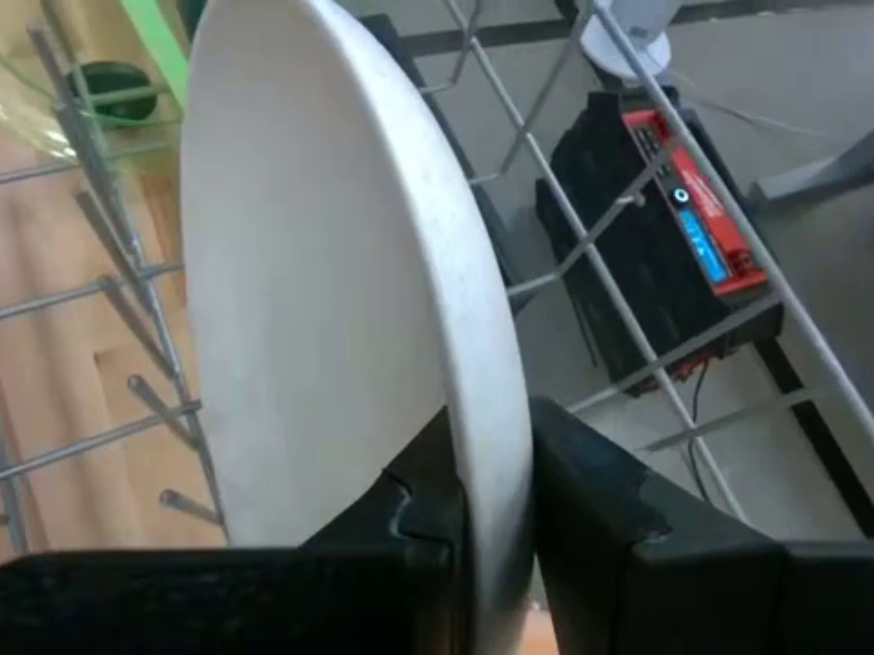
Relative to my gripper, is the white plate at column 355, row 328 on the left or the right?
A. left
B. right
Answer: A.
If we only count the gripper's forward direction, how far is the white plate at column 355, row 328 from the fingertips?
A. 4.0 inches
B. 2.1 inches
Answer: B.
